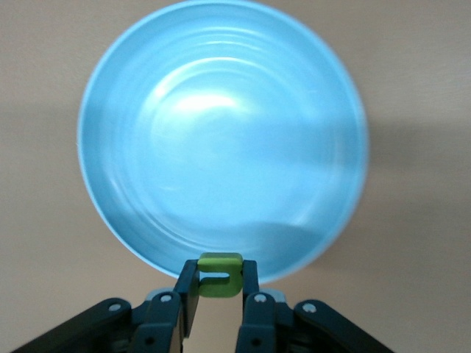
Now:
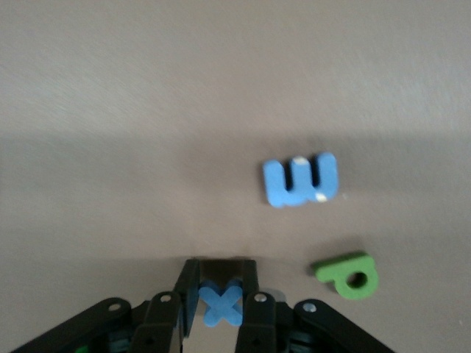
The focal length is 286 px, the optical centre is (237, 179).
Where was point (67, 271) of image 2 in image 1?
[443, 236]
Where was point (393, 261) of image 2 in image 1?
out of view
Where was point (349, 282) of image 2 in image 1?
out of view
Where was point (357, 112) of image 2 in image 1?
out of view
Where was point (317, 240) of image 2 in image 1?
out of view
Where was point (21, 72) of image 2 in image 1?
[460, 88]
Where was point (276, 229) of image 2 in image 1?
out of view
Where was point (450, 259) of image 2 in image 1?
out of view
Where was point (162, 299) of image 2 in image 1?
on the gripper
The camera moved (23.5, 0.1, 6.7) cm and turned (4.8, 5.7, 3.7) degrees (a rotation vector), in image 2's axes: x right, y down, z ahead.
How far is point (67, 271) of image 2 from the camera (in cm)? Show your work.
Same point in image 1: (443, 236)
Lens distortion: small
Corrected for the turn = (443, 236) rotated by (-4.8, -5.7, -3.7) degrees = (409, 245)
Shift in x = 409 - 67 = 342 px
Pixels from centre = 409 - 237 = 172 px
Depth = (focal length * move right - pixels from centre * move ahead) / shift = (286 * 23.5 - 172 * 6.7) / 342 = (6721 - 1152.4) / 342 = 5568.6 / 342 = 16.3 cm
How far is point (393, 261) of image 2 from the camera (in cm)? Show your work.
Same point in image 1: out of view, so can't triangulate
Estimated depth: about 16.0 cm
